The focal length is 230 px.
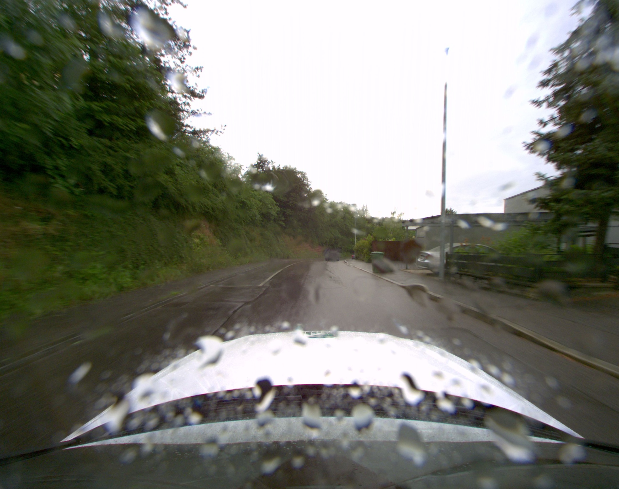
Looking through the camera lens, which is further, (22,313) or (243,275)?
(243,275)

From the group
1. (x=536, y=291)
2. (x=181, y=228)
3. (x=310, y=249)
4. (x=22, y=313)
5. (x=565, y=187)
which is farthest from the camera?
(x=310, y=249)

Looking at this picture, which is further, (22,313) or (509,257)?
(509,257)

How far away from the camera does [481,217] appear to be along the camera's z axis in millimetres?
8223

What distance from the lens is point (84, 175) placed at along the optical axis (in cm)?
674

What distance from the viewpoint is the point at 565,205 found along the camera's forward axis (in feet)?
18.0

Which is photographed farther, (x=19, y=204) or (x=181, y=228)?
(x=181, y=228)

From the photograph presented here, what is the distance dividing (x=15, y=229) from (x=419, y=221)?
1275 cm

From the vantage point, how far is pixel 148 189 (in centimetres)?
905

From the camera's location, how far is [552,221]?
6230mm

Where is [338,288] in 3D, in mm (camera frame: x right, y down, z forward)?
(835, 1505, 7799)

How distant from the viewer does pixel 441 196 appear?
8133 millimetres

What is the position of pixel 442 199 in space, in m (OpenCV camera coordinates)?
(4.50, -1.52, 8.11)

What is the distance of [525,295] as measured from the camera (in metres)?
5.27

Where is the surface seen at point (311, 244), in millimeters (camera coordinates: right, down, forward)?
(-510, 287, 55569)

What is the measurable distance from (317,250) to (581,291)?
172ft

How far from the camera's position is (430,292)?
20.8 feet

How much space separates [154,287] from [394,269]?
11.2 metres

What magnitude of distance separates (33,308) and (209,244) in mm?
9231

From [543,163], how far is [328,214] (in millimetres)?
62684

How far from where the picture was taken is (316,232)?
60021 mm

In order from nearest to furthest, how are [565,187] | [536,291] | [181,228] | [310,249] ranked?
[536,291], [565,187], [181,228], [310,249]

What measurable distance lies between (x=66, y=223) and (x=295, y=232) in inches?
1591
